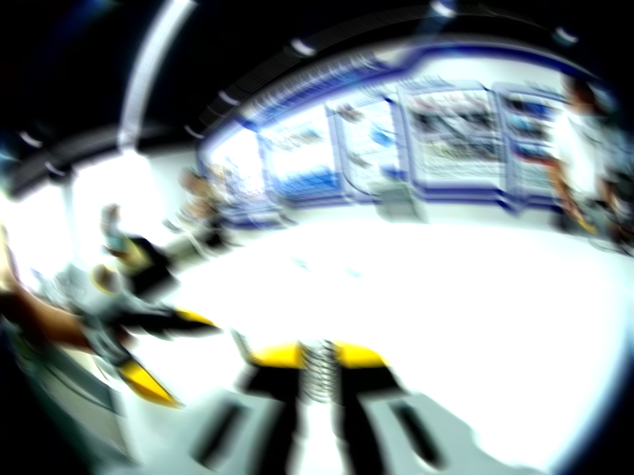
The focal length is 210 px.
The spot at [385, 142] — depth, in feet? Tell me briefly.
Roughly 6.3 ft from the viewpoint.

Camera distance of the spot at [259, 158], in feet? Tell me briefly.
I'd estimate 10.0 ft.

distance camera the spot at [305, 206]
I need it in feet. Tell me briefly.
It's roughly 9.4 ft from the lens.

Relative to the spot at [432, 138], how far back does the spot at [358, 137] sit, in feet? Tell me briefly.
Looks like 1.4 ft.

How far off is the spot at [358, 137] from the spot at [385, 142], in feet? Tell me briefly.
Around 1.1 ft, point to point.

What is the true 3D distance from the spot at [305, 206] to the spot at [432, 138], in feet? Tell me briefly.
6.1 ft

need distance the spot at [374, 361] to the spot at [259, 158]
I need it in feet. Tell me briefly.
Best guess: 11.3 ft.

